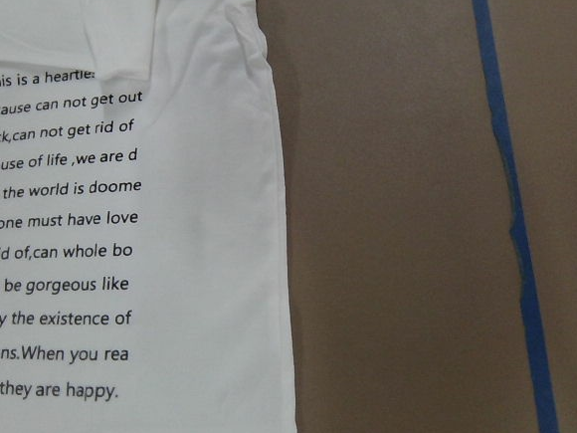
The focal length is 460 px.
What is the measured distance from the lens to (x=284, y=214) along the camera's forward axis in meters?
0.297

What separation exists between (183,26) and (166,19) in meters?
0.016

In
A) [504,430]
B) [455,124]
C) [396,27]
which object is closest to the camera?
[504,430]

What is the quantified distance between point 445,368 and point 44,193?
290 mm

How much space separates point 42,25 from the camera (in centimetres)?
35.8

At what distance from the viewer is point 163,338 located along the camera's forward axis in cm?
29.2

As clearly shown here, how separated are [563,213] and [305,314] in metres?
0.164

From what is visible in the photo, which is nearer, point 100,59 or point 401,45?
point 401,45

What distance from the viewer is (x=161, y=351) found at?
291 millimetres

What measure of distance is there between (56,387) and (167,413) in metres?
0.078

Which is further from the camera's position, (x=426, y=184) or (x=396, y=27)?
(x=396, y=27)

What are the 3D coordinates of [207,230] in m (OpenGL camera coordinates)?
(-0.053, -0.009, -0.302)

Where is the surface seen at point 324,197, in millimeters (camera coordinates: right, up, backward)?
(23, 12, -296)

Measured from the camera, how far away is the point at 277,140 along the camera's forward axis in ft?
1.004

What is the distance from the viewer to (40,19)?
36.0 cm

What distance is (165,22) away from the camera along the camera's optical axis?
34.0cm

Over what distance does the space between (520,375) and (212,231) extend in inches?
7.91

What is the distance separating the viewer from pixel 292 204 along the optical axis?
0.978 ft

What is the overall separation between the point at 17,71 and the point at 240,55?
17.7 cm

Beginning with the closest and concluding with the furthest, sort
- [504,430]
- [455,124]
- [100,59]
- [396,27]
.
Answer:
[504,430]
[455,124]
[396,27]
[100,59]

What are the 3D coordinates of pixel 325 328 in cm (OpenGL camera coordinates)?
(2.3, -6.8, -27.9)

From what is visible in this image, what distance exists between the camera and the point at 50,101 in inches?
13.49
